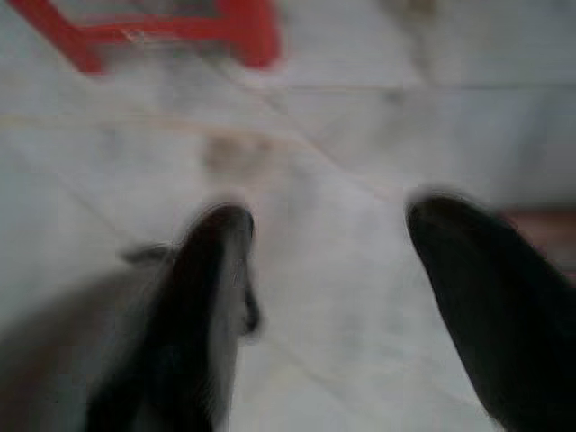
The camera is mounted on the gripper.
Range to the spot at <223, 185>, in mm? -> The camera is 660 mm from the spot at <223, 185>.
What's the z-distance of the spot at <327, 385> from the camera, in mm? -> Around 679 mm.
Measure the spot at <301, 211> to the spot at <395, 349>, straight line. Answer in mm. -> Somewhere around 309 mm.
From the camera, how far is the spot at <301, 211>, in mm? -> 656 mm or so.
